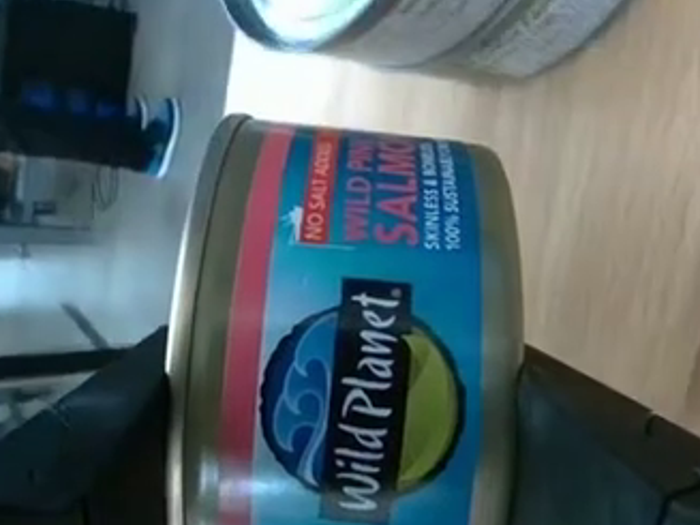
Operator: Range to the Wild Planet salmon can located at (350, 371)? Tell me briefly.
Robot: Approximately 0.3 ft.
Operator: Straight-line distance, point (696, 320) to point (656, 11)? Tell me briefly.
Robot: Roughly 0.2 ft in a straight line.
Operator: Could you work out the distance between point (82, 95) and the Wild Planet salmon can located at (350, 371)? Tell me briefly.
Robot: About 9.1 ft apart.
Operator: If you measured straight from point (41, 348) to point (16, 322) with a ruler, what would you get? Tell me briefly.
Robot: Best guess: 1.6 ft.
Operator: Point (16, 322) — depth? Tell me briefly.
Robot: 12.4 ft, roughly.
